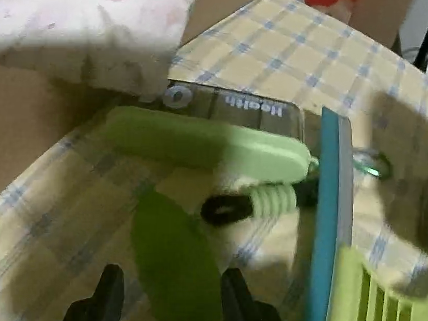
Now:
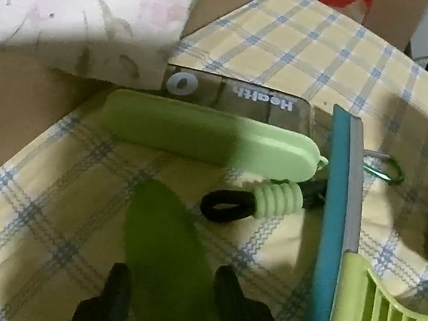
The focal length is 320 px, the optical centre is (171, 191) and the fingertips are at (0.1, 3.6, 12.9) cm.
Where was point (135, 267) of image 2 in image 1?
[143, 273]
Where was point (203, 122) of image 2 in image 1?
[199, 132]
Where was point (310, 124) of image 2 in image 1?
[301, 128]
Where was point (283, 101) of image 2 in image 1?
[273, 107]
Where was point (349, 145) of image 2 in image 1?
[338, 145]
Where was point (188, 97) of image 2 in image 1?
[183, 110]
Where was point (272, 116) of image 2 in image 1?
[263, 122]
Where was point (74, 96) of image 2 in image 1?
[76, 115]
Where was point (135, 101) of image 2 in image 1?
[133, 115]
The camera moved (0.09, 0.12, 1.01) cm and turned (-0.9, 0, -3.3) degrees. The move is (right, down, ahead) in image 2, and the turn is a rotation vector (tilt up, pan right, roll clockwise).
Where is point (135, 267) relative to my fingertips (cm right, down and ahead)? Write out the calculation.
Same point in image 1: (143, 273)
Lens distortion: small
With the camera's turn undone = (143, 273) rotated by (0.9, 0, 3.3) degrees = (139, 266)
Shift in x = 139 - 135 = 4 px, too small to triangulate
Depth by eye: about 12.6 cm
Right of the camera = (x - centre x) * depth / focal length = (135 - 171) * 12.6 / 320 = -1.4 cm
Down from the camera = (y - centre y) * depth / focal length = (267 - 191) * 12.6 / 320 = 3.0 cm
Offset = (right, down, depth) - fingertips = (-1.4, 3.0, 12.6) - (0.1, 3.6, 12.9) = (-1.5, -0.6, -0.3) cm
Between the fingers? yes
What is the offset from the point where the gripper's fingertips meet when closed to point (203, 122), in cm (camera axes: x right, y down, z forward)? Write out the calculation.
Same point in image 1: (199, 132)
Lens distortion: small
With the camera's turn undone = (199, 132) rotated by (0.9, 0, 3.3) degrees = (203, 129)
Shift in y = 129 - 122 = 7 px, too small to triangulate
Depth by eye: about 13.6 cm
Right of the camera = (x - centre x) * depth / focal length = (203 - 171) * 13.6 / 320 = 1.4 cm
Down from the camera = (y - centre y) * depth / focal length = (122 - 191) * 13.6 / 320 = -2.9 cm
Offset = (right, down, depth) - fingertips = (1.4, -2.9, 13.6) - (0.1, 3.6, 12.9) = (1.3, -6.5, 0.7) cm
Between the fingers? no
